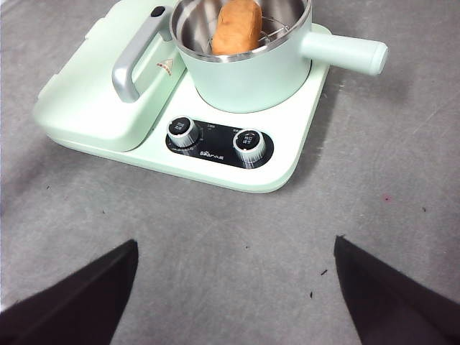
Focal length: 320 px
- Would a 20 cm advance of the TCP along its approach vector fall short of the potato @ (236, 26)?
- Yes
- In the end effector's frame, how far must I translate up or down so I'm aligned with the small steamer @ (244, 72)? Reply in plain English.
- For the arm to point straight at the small steamer @ (244, 72), its up/down shift in the end effector's frame is 0.046 m up.
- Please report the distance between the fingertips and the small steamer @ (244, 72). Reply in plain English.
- The distance separating the small steamer @ (244, 72) from the fingertips is 0.251 m.
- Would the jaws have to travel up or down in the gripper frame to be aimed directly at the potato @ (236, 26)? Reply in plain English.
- To aim directly at the potato @ (236, 26), the end effector must shift, in its own frame, up.
